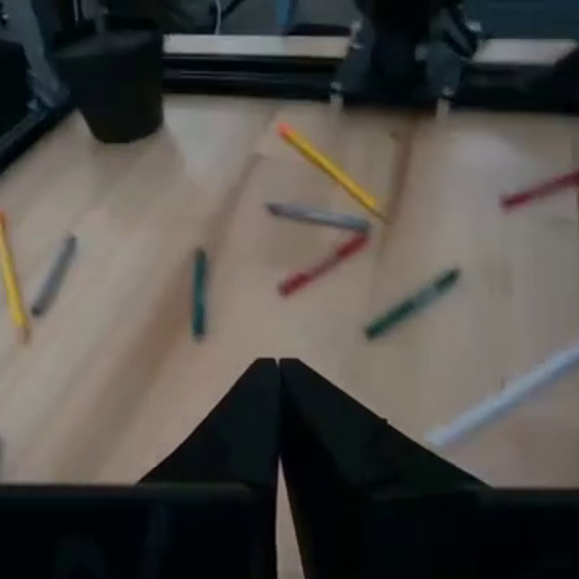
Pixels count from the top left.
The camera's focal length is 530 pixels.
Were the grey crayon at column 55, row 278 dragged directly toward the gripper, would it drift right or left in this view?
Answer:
right
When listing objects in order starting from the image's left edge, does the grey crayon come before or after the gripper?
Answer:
before
